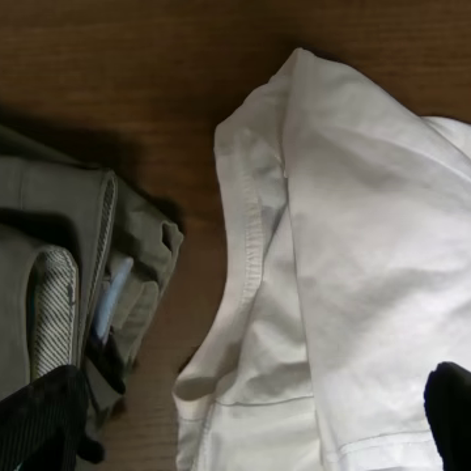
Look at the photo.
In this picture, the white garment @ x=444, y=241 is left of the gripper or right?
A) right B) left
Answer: A
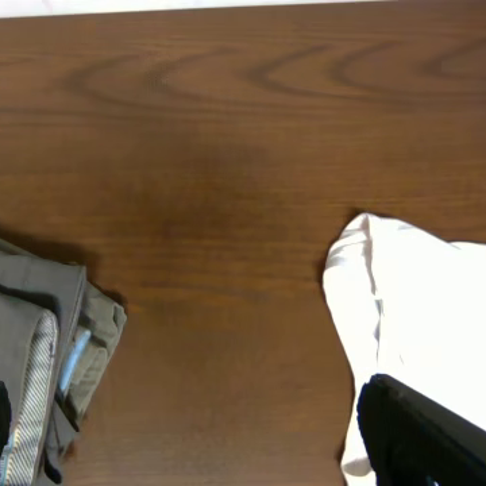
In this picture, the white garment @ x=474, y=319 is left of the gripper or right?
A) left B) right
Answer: B
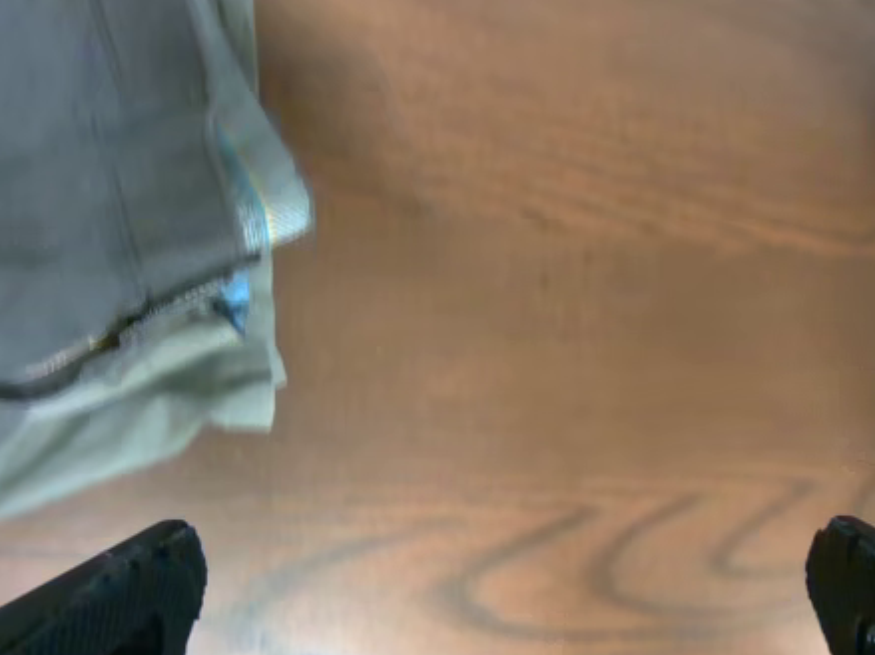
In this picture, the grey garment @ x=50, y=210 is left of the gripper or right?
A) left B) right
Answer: A
